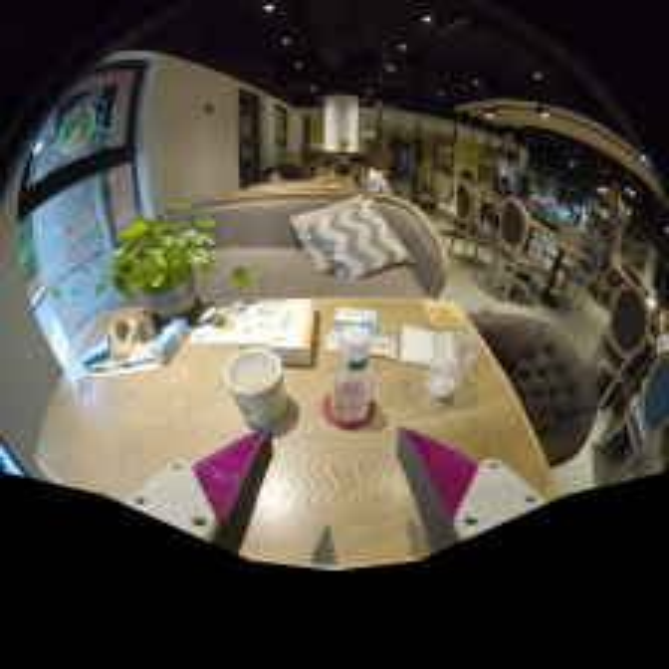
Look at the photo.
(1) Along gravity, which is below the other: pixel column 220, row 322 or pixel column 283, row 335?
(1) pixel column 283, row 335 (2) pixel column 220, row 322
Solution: 2
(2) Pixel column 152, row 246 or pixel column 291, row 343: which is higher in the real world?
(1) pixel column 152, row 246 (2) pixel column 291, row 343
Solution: 1
